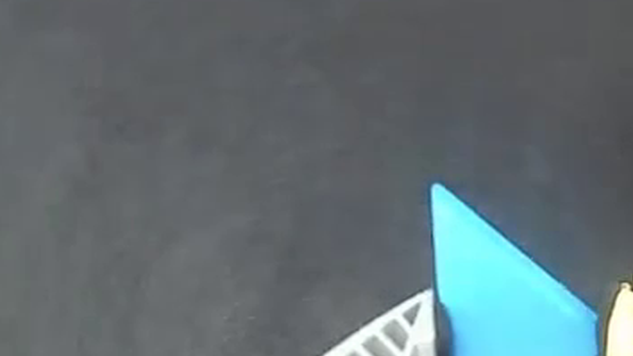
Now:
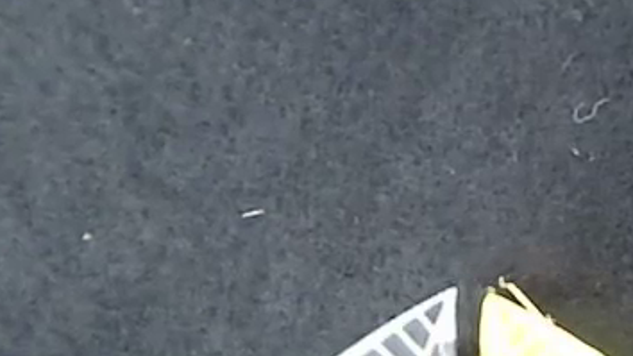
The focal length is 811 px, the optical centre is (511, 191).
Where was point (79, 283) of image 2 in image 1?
out of view
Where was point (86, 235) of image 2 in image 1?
out of view
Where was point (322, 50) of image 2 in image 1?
[65, 300]
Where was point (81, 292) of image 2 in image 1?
out of view
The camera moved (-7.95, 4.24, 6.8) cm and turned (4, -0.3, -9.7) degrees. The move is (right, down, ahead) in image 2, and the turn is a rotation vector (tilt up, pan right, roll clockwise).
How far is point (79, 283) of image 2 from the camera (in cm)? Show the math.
In image 1: out of view, so can't triangulate
Estimated depth ≈ 12.8 cm
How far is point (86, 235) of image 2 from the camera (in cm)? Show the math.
In image 1: out of view, so can't triangulate
Estimated depth ≈ 12.7 cm
